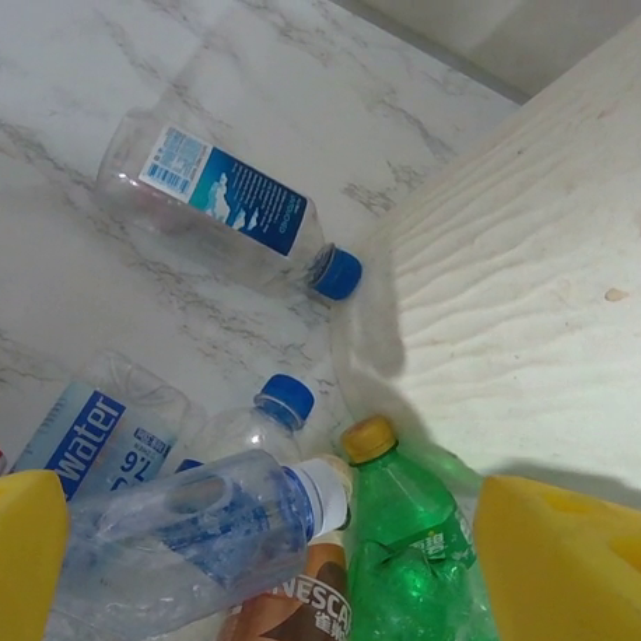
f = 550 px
[request] Answer down or up: on screen, which way is the small bottle at 170,184 from the white cap at 321,482?
[reply] Up
[request] Which way, left or right, should the white cap at 321,482 be dragged across the image to reach the small bottle at 170,184?
[reply] Left
[request] To reach the white cap at 321,482, which way would the green bottle at 421,615 need to slide across the image, right or left?
[reply] Left
[request] Considering only the vertical axis of the image, is the white cap at 321,482 down or up from the green bottle at 421,615?
[reply] Up
[request] Would the fingertips stop short of the white cap at 321,482 with the gripper advancing 0.19 meters?
[reply] No
[request] Determine whether a 0.16 meters forward translation of the gripper leaves the fingertips short of the point level with the green bottle at 421,615.
[reply] No
